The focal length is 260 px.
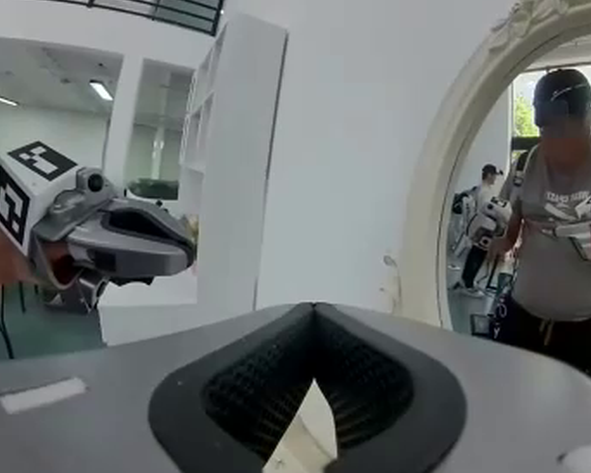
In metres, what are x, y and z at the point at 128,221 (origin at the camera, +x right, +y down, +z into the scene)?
(-0.168, -0.008, 0.247)

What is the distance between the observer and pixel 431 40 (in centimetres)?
35.4

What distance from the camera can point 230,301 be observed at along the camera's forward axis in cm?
111.7

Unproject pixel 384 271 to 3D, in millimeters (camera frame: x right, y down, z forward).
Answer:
(168, 72, 493)

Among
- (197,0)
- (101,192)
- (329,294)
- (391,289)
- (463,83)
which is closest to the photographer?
(101,192)

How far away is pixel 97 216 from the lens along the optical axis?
8.93 inches

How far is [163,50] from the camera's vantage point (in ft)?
7.519

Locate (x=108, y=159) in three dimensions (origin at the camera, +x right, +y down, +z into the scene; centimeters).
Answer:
(-191.4, -67.7, 229.0)

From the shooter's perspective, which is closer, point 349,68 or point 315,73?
point 349,68

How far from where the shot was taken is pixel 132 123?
233.8 centimetres

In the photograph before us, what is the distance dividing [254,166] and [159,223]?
809 millimetres

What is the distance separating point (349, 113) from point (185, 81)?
10.679ft

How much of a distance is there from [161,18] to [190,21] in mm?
369

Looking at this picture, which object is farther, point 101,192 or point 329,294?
point 329,294

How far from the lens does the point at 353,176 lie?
57.5cm

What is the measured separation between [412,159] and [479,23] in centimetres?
26.8

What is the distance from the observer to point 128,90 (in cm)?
222.6

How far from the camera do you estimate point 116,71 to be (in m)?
2.468

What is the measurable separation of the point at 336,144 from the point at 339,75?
0.198m

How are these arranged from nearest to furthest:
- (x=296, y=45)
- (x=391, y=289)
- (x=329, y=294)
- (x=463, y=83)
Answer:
1. (x=463, y=83)
2. (x=391, y=289)
3. (x=329, y=294)
4. (x=296, y=45)

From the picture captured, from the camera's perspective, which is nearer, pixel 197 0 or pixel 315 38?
pixel 315 38

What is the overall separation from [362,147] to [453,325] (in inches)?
15.66

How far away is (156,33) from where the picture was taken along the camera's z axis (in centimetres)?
220.2
